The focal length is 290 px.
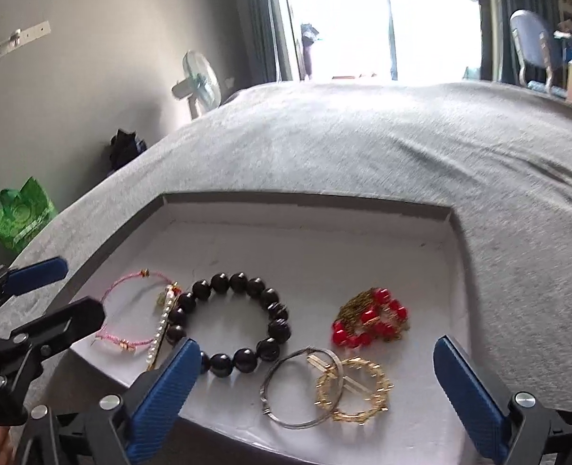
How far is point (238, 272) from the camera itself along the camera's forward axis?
0.23 meters

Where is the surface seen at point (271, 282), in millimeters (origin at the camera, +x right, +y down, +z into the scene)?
(-11, 37, 216)

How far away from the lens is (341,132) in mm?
463

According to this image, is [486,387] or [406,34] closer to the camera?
[486,387]

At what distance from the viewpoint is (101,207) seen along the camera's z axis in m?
0.41

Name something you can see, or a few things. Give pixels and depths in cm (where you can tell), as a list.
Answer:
- pearl strand [162,324]
- pink cord bracelet [129,291]
- white floor [413,291]: 18.5 cm
- gold chain ring [356,393]
- green bag [21,216]
- black bead bracelet [228,282]

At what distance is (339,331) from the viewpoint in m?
0.17

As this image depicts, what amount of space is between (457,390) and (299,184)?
0.29 meters

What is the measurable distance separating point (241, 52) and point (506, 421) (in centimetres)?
277.4

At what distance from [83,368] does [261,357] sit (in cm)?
15.1

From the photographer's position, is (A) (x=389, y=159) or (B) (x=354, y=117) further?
(B) (x=354, y=117)

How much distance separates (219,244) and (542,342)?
0.27m

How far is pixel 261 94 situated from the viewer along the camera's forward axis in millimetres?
850

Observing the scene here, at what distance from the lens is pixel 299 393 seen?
5.58 inches

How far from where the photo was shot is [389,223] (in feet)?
0.75

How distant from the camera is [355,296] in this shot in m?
0.19

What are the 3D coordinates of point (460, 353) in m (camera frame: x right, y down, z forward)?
(0.060, 0.041, 0.080)

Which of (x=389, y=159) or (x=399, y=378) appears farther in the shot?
(x=389, y=159)
